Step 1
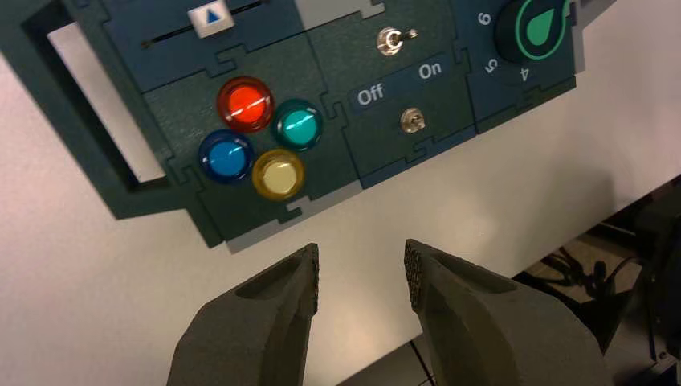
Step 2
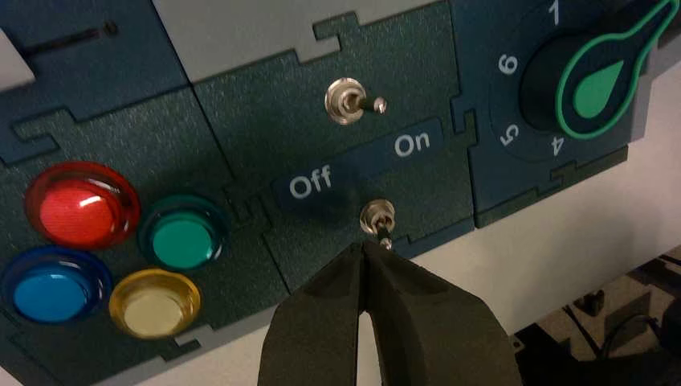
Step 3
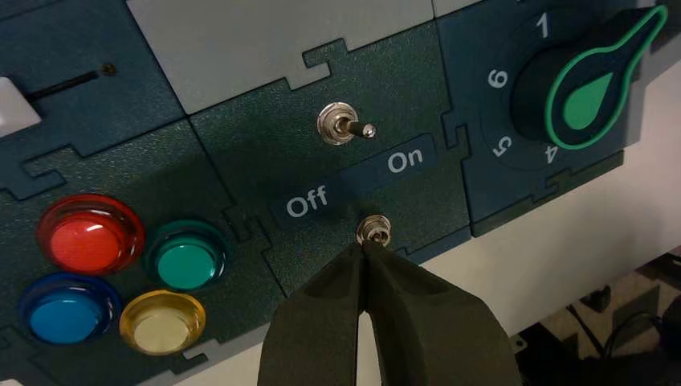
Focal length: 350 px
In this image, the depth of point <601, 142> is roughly 18.5 cm.
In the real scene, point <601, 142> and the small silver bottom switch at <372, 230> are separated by 13.6 cm, point to point.
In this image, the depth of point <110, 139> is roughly 11.7 cm.
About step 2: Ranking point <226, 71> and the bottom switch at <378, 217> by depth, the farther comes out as the bottom switch at <378, 217>.
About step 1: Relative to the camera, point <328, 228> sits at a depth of 34.0 cm.
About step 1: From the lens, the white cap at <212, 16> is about 17.7 cm away.
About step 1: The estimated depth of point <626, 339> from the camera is 39.4 cm.
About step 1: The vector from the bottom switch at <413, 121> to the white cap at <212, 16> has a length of 13.8 cm.
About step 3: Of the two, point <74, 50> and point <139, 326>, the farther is point <139, 326>.
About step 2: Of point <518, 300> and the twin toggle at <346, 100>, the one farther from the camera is point <518, 300>.
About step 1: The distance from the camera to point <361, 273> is 36.8 cm.
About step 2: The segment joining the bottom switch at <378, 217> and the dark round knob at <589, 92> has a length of 10.1 cm.
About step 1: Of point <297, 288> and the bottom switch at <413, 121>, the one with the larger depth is the bottom switch at <413, 121>.
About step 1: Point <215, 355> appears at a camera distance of 6.9 cm.
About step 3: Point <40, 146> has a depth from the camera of 11.2 cm.
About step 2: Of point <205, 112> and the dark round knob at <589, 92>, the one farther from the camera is the dark round knob at <589, 92>.
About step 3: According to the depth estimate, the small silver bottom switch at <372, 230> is 15.8 cm from the camera.
